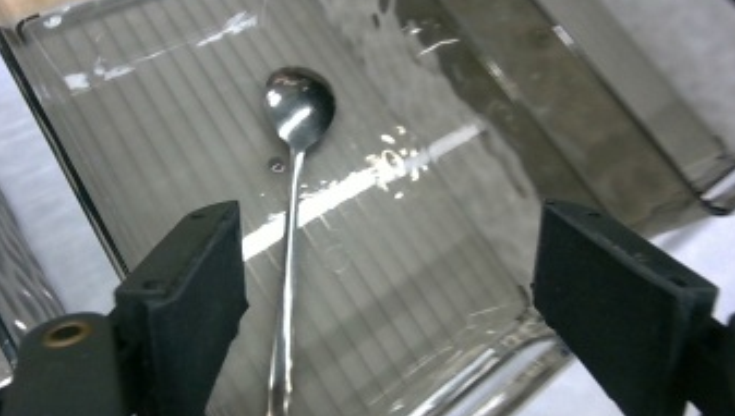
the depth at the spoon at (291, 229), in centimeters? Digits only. 22.1
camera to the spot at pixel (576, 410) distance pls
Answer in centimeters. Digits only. 22.9
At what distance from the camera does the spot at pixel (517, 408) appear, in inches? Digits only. 8.7
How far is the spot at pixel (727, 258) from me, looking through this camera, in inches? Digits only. 11.2
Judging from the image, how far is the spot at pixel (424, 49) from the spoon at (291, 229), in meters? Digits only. 0.104
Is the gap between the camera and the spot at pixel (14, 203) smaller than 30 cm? Yes.
